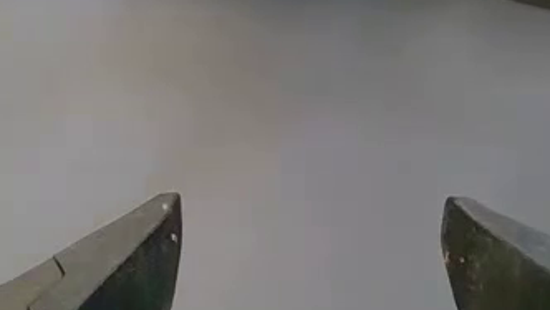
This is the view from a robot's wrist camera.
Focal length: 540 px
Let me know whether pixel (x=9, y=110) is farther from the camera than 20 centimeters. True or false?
true
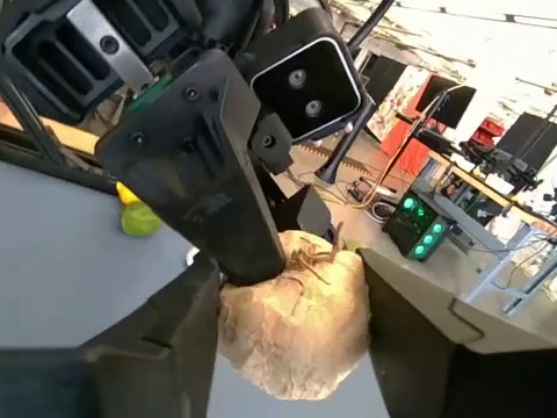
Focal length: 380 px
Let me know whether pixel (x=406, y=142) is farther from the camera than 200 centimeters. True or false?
true
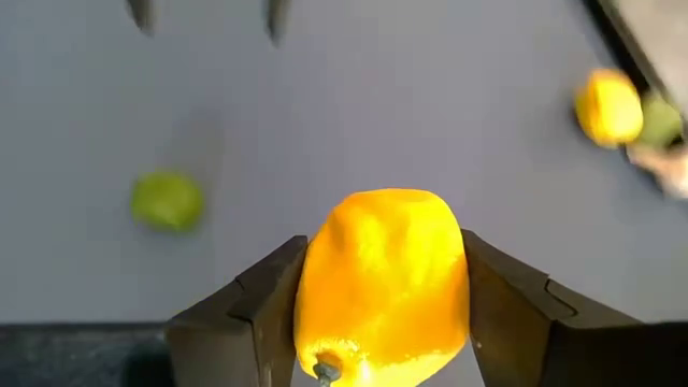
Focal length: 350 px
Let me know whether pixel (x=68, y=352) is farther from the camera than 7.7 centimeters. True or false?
false
